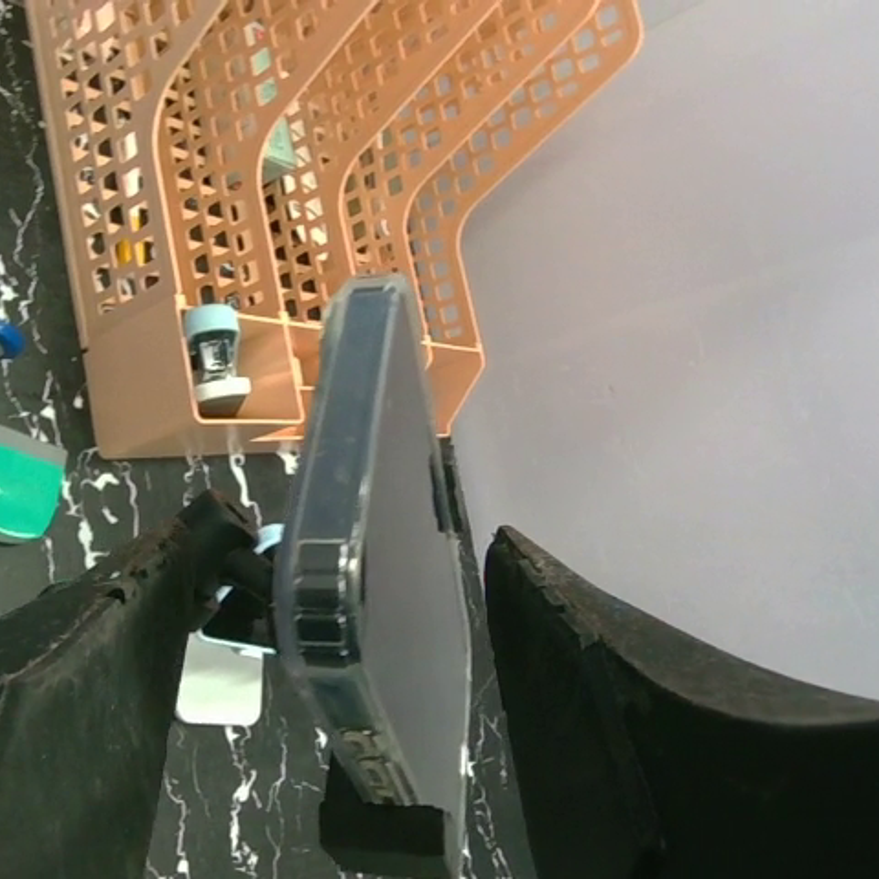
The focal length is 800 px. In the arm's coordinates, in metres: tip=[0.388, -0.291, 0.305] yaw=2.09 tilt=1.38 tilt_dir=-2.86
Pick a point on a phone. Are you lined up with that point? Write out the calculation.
Phone: pixel (370, 594)
Spot straight below the gripper: (335, 541)
Error right in the image ≈ -0.029 m (measured in the arm's xy plane; from this camera angle, the point appears right of the landing spot)
Error up in the image ≈ -0.019 m
Image right, in the arm's axes = (cos(yaw), sin(yaw)) = (cos(2.09), sin(2.09)) = (-0.496, 0.868)
Image up, in the arm's axes = (-sin(yaw), cos(yaw)) = (-0.868, -0.496)
Move = error right * image right + error up * image up = -0.029 * (-0.496, 0.868) + (-0.019) * (-0.868, -0.496) = (0.031, -0.016) m
Target = tip + move = (0.388, -0.291) + (0.031, -0.016) = (0.419, -0.307) m
Length of the move = sqrt(0.031^2 + (-0.016)^2) = 0.035 m
Lined up (within 0.02 m)? 0.035 >= 0.02, so no
